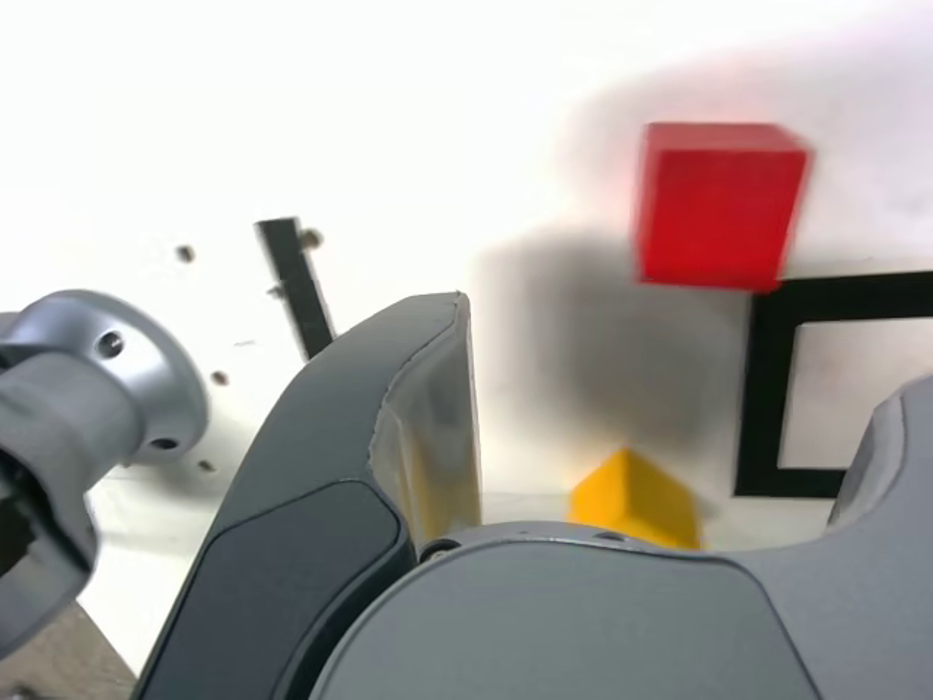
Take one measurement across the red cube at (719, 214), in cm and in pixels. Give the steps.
Real size ≈ 5.1 cm
Opposite edges: (713, 287), (728, 123)
Apparent size = sqrt((728 - 713)^2 + (287 - 123)^2) = 165 px
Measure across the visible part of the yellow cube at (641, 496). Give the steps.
Real size ≈ 5.6 cm
Opposite edges: (581, 480), (701, 512)
Apparent size = sqrt((701 - 581)^2 + (512 - 480)^2) = 124 px
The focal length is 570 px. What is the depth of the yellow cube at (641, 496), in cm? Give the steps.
Depth = focal length * real size / apparent size = 570 * 5.6 / 124 = 25.7 cm
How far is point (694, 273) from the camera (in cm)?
16.6
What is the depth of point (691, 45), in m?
0.172
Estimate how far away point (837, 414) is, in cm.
22.5
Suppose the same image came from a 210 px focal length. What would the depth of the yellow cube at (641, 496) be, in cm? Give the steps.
Depth = focal length * real size / apparent size = 210 * 5.6 / 124 = 9.5 cm
